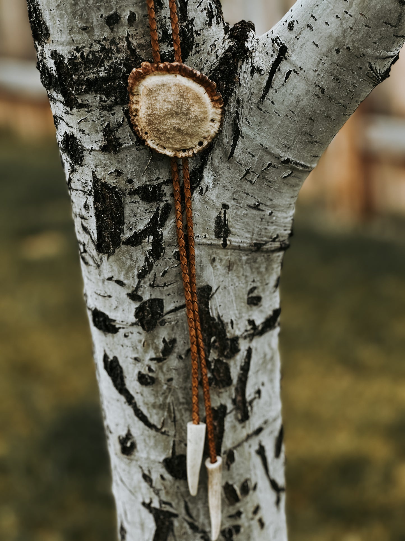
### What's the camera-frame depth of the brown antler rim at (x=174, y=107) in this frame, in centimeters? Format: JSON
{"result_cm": 43.7}

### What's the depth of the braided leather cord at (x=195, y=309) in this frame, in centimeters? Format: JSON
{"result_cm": 47.1}

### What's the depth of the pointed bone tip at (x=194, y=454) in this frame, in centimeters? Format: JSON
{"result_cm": 49.2}

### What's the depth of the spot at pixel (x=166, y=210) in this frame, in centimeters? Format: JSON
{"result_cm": 46.4}

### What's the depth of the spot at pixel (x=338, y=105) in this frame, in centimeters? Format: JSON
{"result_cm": 44.5}

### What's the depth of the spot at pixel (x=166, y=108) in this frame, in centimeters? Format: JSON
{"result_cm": 43.6}

